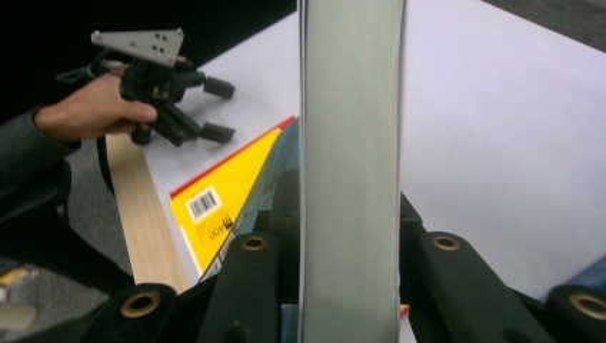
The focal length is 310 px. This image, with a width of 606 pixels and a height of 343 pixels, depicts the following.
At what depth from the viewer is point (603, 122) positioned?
0.29 m

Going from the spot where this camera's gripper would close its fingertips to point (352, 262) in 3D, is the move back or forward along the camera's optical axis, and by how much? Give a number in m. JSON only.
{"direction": "back", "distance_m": 0.047}

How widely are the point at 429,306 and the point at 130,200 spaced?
43.5 centimetres

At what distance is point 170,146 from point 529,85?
44.1 cm

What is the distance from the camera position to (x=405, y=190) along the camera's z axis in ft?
1.00

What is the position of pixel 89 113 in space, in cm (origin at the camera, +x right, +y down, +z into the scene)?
(-23.3, -6.4, 33.7)

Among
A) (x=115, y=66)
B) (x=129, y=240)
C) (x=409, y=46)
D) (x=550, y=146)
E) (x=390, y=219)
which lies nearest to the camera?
(x=390, y=219)

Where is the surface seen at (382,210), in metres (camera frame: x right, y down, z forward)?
(0.017, 0.008, 0.065)

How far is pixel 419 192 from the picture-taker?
11.91 inches

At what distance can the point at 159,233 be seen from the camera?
37.7 cm

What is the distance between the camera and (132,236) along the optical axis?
38.6 cm

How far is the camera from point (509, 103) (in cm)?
33.1

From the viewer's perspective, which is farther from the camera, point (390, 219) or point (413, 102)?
point (413, 102)

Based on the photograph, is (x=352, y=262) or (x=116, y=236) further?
(x=116, y=236)

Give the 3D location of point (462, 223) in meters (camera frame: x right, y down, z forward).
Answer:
(0.143, 0.046, 0.277)

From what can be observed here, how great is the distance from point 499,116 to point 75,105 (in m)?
0.46

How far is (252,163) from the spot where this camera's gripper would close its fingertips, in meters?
0.23

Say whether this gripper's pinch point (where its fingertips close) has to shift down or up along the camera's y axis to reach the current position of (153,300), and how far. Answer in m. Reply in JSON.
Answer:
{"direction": "down", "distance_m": 0.018}

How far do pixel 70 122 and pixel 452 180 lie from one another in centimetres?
40.6

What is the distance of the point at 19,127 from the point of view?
0.33 m

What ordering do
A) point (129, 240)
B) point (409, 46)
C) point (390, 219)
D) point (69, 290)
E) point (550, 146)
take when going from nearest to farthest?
point (390, 219) → point (550, 146) → point (129, 240) → point (409, 46) → point (69, 290)

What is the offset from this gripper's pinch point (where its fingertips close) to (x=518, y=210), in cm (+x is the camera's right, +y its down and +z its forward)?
(18.1, 2.8, 15.9)

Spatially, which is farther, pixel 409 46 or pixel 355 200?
pixel 409 46

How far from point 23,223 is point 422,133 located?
1.577ft

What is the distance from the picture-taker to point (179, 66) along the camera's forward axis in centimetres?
39.7

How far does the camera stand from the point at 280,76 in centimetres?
44.3

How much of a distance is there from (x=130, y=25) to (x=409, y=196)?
1.795 ft
